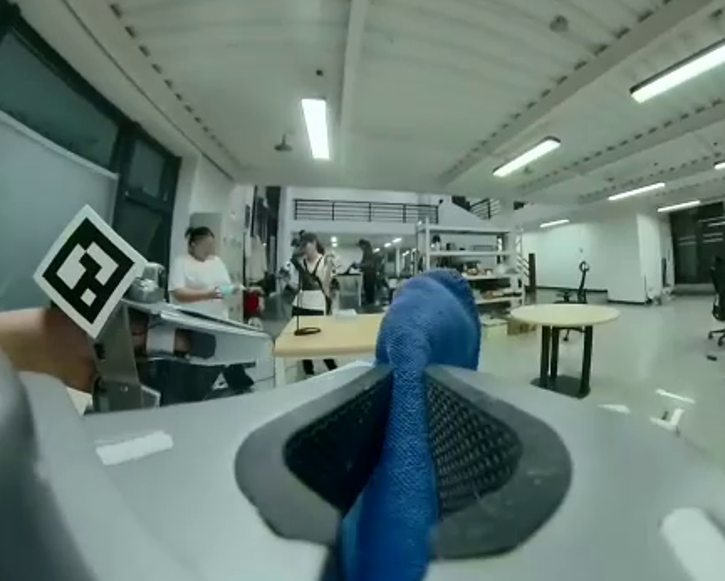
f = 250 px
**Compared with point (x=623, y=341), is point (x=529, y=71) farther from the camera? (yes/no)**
no

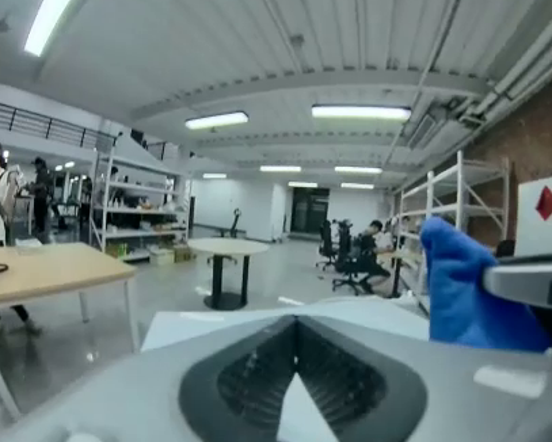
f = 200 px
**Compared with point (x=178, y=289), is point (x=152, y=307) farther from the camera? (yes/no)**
no

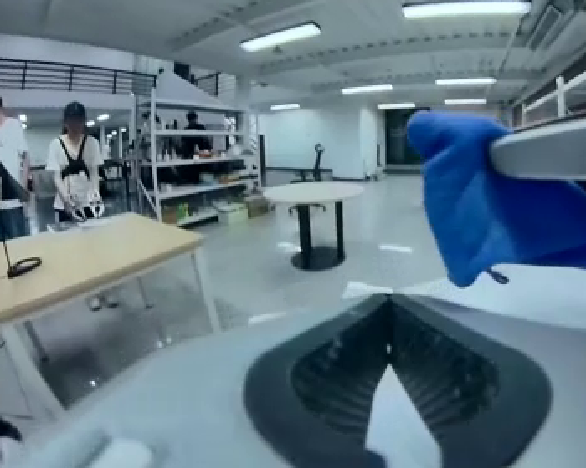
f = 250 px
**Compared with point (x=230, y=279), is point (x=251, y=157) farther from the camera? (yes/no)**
yes

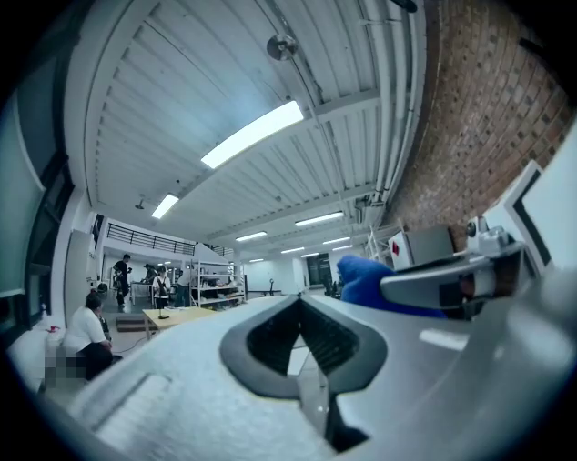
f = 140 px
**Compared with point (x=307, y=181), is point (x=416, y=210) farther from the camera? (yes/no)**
no

